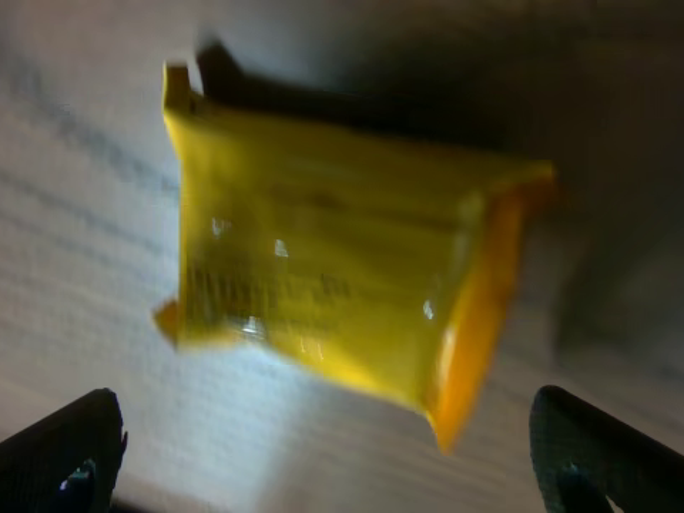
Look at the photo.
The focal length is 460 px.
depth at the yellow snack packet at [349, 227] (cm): 8
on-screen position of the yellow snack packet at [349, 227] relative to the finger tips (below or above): above
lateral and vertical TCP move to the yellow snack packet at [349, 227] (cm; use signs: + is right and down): (1, -4)
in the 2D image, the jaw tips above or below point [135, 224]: below
